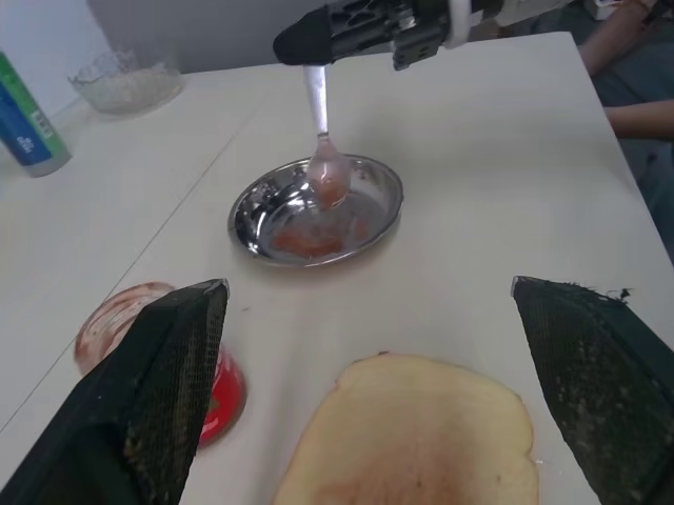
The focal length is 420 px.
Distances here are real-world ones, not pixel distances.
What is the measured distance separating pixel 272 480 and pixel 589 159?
13.53 inches

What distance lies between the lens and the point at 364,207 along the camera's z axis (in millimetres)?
338

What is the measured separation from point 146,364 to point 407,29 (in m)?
0.231

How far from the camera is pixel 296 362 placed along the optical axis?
0.258 m

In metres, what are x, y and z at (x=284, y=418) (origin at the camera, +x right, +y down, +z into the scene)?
(-0.030, 0.091, 0.233)

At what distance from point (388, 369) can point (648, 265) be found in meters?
0.181

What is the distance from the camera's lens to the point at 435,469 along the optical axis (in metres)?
0.190

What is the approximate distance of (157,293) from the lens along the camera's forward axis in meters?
0.201

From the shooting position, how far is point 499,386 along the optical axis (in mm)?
214

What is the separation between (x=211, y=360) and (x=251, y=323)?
0.664ft

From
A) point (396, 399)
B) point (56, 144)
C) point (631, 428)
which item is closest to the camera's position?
point (631, 428)

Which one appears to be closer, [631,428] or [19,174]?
[631,428]

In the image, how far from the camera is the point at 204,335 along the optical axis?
0.085 metres

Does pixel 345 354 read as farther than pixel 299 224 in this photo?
No

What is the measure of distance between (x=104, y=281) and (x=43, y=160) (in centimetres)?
30.6

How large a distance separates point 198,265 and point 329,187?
12.6 cm

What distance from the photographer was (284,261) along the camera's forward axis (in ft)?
0.983

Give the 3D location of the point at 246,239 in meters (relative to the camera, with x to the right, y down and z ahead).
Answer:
(-0.072, -0.014, 0.329)

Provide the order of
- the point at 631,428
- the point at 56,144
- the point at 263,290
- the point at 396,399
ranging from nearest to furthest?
the point at 631,428, the point at 396,399, the point at 263,290, the point at 56,144

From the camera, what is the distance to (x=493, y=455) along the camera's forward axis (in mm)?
191

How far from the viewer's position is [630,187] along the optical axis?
31.4 centimetres

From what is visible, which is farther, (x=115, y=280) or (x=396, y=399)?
(x=115, y=280)

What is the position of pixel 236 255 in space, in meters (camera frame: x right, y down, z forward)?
(-0.084, -0.001, 0.343)
